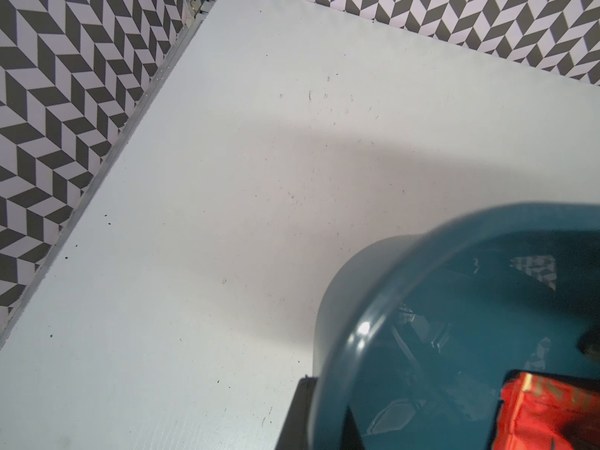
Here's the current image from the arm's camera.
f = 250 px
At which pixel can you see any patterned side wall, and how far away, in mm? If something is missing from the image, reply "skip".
column 4, row 136, 237 millimetres
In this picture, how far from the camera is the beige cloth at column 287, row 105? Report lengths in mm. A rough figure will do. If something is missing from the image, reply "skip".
skip
